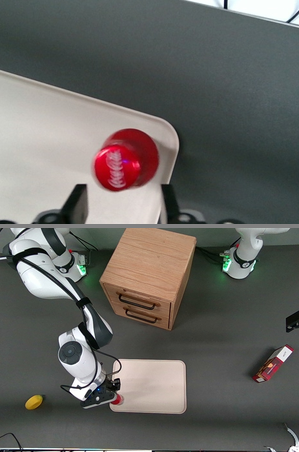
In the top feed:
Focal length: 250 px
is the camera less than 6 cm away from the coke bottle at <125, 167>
No.
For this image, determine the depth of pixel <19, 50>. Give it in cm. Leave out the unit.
33.8
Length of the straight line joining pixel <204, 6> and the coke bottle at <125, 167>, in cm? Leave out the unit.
28.7
